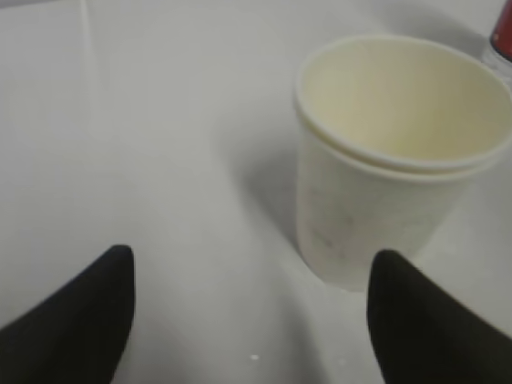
side-to-side offset of the cup at (403, 123) from fingertips
Use millimetres.
Answer: right 60 millimetres
Does the TCP fall short of the cup at (403, 123) after 33 millimetres along its heading? Answer yes or no.
Answer: yes
I want to point straight at the cup at (403, 123). In my camera view, up or down?
Answer: up
